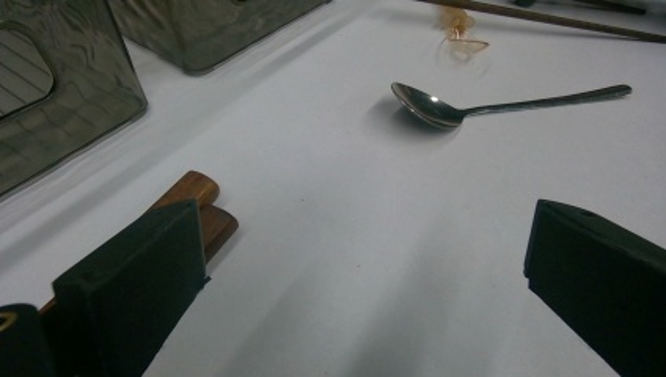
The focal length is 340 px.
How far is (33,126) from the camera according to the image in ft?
0.454

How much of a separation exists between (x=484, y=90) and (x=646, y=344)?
0.194m

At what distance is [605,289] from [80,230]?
0.570 ft

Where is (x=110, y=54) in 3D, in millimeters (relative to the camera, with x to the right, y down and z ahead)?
(-99, -60, 150)

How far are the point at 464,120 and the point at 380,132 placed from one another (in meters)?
0.054

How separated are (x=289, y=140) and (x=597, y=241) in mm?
141

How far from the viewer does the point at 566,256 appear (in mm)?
74

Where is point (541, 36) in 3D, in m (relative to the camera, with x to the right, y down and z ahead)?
(0.172, -0.125, 0.279)

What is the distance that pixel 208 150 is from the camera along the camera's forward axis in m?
0.172

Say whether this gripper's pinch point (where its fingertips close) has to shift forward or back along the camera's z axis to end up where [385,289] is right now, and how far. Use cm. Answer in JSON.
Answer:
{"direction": "forward", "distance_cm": 2.4}

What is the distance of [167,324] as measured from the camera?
0.229 ft

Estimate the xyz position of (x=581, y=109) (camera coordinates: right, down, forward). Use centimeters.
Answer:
(16.5, -5.3, 22.4)

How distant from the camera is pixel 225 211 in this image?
0.462ft

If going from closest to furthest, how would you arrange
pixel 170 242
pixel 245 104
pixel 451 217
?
pixel 170 242
pixel 451 217
pixel 245 104

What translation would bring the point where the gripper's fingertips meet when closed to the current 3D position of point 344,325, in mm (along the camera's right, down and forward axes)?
(-5, 44, 14)

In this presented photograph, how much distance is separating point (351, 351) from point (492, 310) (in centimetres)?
6.0

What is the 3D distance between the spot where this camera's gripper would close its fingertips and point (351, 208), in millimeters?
45

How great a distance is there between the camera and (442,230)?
0.515 feet

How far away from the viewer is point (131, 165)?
0.161 m

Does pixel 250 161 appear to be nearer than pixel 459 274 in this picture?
No

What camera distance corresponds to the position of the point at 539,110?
0.715 ft

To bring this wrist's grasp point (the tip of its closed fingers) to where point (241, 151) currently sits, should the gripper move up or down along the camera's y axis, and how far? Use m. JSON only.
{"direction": "up", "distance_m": 0.026}

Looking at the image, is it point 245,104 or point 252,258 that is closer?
point 252,258

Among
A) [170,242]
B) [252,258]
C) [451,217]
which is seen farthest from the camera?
[451,217]

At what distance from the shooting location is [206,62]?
20.2 cm

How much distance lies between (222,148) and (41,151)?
7.5 cm
